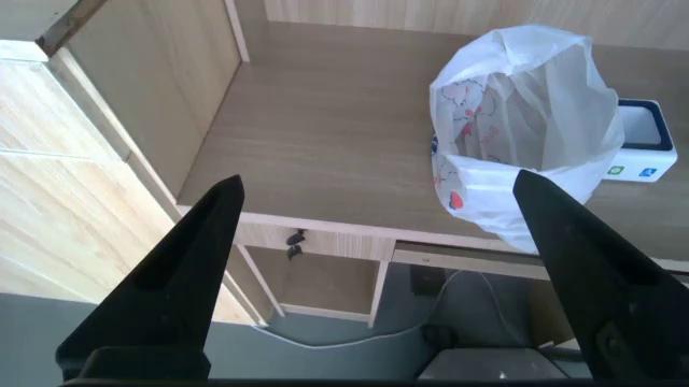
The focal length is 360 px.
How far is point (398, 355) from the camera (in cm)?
106.3
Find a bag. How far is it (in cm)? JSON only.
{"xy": [529, 118], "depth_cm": 58.2}
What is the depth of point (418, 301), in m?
1.15
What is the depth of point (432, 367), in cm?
104.3
